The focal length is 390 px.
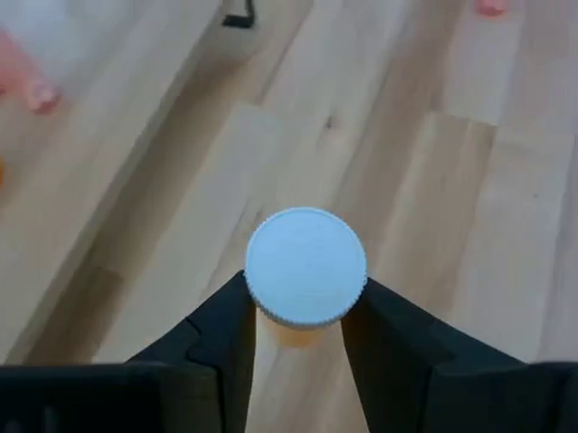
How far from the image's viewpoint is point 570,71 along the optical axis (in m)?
0.27

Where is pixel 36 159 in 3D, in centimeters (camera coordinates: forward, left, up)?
(22.6, 15.4, 3.5)

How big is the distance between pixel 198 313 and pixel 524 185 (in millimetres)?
231

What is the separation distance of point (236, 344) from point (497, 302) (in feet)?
0.62

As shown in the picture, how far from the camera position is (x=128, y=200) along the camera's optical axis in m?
0.26

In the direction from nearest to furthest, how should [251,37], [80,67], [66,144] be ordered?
[66,144]
[80,67]
[251,37]

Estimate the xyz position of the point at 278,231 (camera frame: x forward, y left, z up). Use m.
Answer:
(0.086, 0.002, -0.003)

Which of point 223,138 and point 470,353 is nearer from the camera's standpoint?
point 470,353

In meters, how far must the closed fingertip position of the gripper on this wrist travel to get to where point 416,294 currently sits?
0.13

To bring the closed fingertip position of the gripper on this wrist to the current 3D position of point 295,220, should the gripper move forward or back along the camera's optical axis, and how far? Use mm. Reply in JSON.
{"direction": "back", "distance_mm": 23}

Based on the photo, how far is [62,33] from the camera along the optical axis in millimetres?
273

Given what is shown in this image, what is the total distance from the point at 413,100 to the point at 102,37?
0.22 m

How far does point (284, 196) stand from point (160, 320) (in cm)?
10.8

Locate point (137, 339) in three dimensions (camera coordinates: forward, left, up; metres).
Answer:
(0.222, 0.089, -0.073)

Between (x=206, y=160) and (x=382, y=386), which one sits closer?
(x=382, y=386)

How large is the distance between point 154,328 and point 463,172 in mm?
210

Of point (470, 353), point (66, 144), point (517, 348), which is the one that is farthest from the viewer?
point (66, 144)

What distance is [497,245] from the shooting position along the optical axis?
0.746 ft

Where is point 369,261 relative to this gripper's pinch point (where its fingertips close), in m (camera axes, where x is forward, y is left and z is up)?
(0.120, -0.044, -0.006)

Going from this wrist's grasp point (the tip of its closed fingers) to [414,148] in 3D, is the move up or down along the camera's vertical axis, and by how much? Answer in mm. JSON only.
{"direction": "up", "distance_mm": 64}

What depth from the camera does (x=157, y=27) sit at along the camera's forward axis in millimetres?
265

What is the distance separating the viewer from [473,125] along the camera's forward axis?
0.26 meters

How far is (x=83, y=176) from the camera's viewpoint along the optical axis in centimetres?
21.8

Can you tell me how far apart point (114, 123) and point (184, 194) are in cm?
6.2

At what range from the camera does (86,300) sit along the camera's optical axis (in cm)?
23.4

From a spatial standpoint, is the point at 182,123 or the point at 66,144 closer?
the point at 66,144

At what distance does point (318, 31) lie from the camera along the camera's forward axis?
1.021 feet
